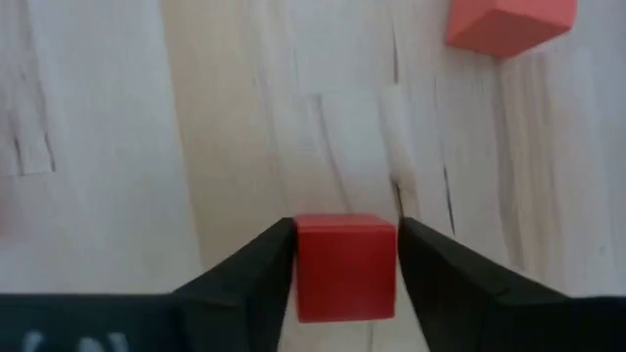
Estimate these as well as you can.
> If this image were rotated a full 360 degrees, on which side of the red cube at column 346, row 242 would the red block at column 496, row 27 be, right or left?
right
> To push the red cube at column 346, row 242 away from the red block at column 496, row 27, should I put my hand on the right or left side of the red cube at column 346, row 242, as seen from the camera?
right
